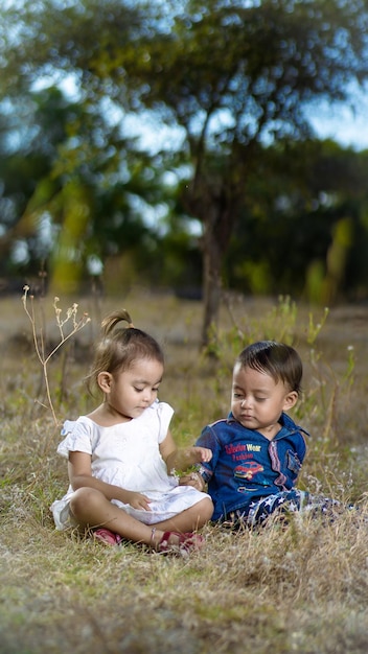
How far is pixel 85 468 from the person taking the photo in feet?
10.5

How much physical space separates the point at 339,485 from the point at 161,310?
7.54 metres

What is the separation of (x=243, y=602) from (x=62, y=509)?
39.2 inches

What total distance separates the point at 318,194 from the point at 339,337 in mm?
3733

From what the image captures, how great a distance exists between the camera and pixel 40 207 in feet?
52.3

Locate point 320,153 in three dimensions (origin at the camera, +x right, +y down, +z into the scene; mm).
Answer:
(1378, -1759, 8703)

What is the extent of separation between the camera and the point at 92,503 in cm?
305

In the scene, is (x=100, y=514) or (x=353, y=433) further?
(x=353, y=433)

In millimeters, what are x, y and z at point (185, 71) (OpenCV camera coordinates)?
(14, -2227, 7504)

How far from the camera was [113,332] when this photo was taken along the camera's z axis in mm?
3367

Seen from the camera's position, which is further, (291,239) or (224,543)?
(291,239)

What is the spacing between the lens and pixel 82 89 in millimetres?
8109

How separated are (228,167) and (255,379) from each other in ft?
17.0

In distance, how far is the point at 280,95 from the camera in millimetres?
7688

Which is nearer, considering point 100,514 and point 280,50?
point 100,514

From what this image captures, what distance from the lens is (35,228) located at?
15273 mm

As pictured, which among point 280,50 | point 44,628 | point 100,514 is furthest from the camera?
point 280,50

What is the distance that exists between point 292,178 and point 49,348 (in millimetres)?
3092

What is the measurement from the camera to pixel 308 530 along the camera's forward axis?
115 inches

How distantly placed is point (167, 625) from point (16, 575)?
65cm

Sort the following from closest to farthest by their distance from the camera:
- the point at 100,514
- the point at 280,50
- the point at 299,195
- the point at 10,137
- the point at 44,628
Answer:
the point at 44,628 → the point at 100,514 → the point at 280,50 → the point at 299,195 → the point at 10,137

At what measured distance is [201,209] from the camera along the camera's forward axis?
7.75 m

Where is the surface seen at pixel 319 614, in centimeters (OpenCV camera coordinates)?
(38, 80, 239)
